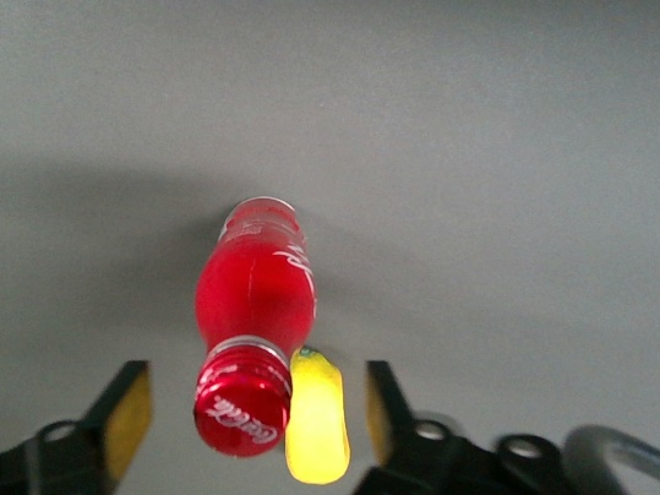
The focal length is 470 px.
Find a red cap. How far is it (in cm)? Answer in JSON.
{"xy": [244, 386], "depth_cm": 11.9}
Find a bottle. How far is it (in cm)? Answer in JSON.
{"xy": [255, 304], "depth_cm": 15.9}
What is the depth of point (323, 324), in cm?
30.4
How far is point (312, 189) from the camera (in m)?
0.284
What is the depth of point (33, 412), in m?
0.314
